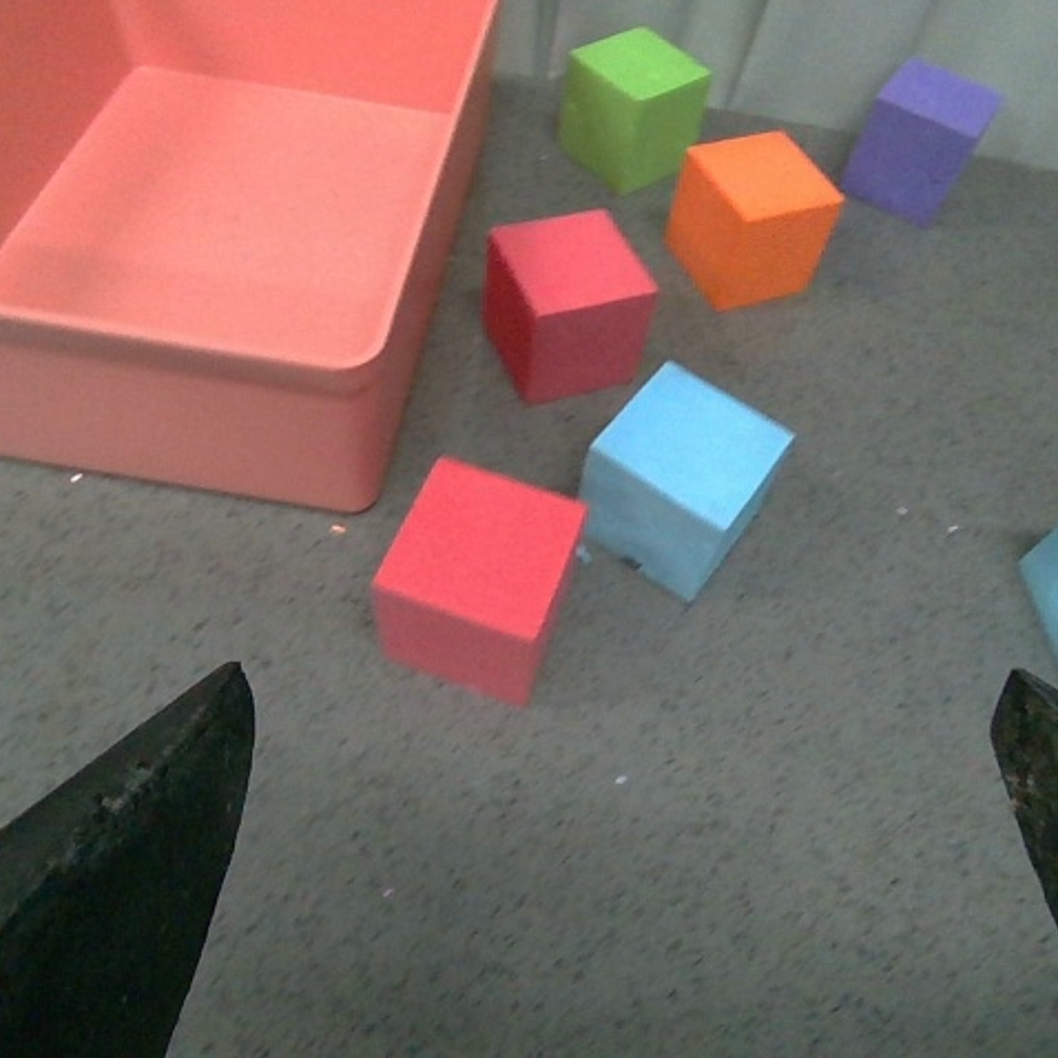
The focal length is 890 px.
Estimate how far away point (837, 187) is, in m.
0.565
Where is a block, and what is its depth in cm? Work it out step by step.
Location: (567, 299)
Opposite edges: (555, 219), (585, 391)
Size in the image = sqrt((585 - 555)^2 + (391 - 219)^2) = 175 px
Real size: about 8.1 cm
Distance from the camera = focal length * real size / size in the image = 890 * 8.1 / 175 = 41.2 cm
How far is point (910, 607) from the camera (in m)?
0.384
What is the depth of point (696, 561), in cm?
34.9
